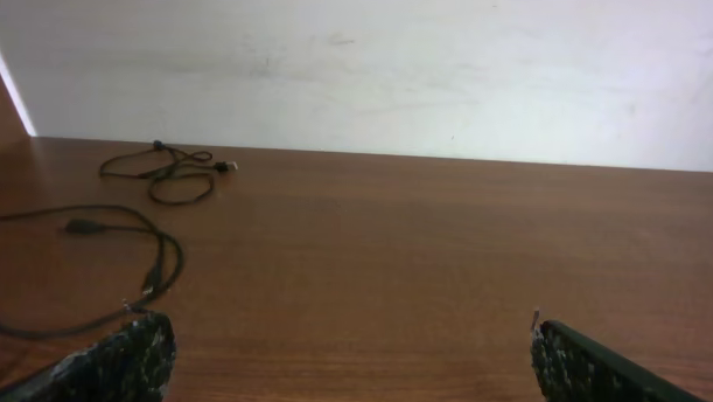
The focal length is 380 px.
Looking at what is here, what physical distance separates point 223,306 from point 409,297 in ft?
0.534

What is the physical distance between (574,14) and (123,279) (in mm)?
633

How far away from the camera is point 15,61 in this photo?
58.1 centimetres

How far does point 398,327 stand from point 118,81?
569mm

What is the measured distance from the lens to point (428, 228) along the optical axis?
0.443 meters

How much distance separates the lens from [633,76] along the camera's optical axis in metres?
0.549

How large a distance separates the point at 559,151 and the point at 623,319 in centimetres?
35.4

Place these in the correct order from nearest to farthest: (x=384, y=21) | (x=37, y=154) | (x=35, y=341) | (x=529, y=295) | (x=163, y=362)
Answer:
(x=163, y=362)
(x=35, y=341)
(x=529, y=295)
(x=384, y=21)
(x=37, y=154)

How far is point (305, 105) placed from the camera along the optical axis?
0.596 metres

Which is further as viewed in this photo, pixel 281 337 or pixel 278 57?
pixel 278 57

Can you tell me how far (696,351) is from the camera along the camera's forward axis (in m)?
0.301

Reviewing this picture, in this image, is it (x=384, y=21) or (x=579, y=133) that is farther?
(x=579, y=133)

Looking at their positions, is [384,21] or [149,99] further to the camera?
[149,99]

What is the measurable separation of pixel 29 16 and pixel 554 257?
770mm

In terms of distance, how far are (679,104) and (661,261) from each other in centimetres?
31.2

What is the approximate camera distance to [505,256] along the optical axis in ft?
1.317

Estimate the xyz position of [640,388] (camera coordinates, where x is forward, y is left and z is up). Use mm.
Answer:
(63, -49, -32)

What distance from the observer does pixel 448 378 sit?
274 millimetres

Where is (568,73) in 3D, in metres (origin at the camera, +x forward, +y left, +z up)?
(0.552, -0.314, 0.189)

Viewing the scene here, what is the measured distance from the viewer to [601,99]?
0.568 meters

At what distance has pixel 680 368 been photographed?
0.286m

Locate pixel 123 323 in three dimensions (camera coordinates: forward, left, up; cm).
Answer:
(30.5, 18.8, -9.8)

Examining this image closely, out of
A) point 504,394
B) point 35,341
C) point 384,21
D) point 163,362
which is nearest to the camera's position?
point 163,362
